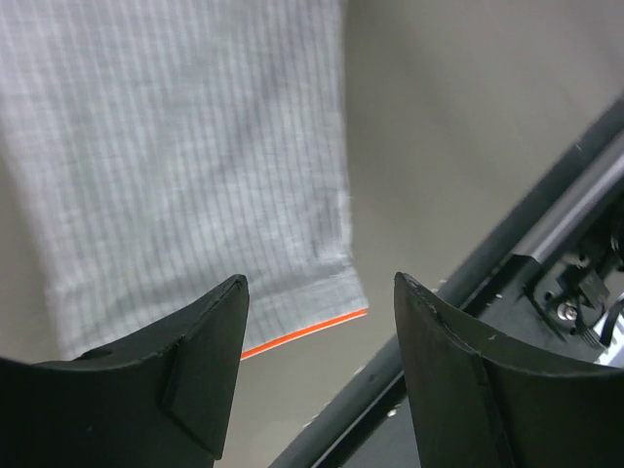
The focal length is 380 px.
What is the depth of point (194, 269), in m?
0.212
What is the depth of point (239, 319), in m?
0.134
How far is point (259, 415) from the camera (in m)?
0.236
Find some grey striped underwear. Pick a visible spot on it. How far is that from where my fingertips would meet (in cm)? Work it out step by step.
Where the fingertips would meet: pixel (319, 283), depth ≈ 14.9 cm
Grey striped underwear: pixel (172, 131), depth ≈ 19.9 cm
Ahead = object depth − fingertip depth = 19.9 − 14.9 = 5.0 cm
Right of the fingertips ≈ -7.7 cm
Down from the fingertips ≈ -7.4 cm
Straight-line distance = √(ahead² + right² + down²) = √(5.0² + (-7.7)² + (-7.4)²) = 11.8 cm
